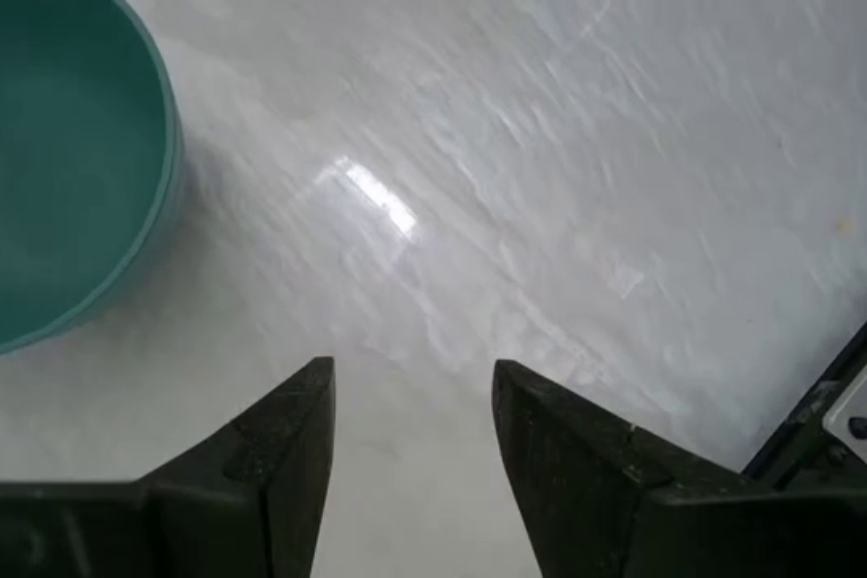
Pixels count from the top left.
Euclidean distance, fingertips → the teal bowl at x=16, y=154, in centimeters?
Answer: 24.2 cm
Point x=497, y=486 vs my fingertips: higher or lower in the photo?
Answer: lower
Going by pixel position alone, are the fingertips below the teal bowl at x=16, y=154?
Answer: yes
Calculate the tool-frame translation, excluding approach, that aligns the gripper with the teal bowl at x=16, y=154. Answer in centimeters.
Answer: left by 17.9 cm, then up by 3.1 cm
